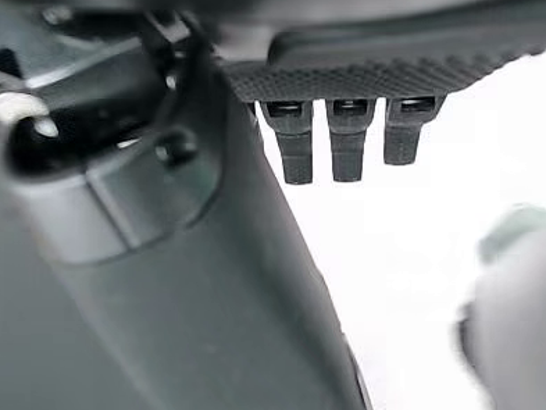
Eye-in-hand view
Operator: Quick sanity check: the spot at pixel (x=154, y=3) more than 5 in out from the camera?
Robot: No.
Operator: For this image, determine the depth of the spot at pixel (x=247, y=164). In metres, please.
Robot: 0.062 m.
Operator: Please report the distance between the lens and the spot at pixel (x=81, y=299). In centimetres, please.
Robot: 5.9 cm.
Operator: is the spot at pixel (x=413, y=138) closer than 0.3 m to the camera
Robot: Yes.
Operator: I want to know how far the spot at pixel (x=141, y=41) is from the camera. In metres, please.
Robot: 0.055 m.
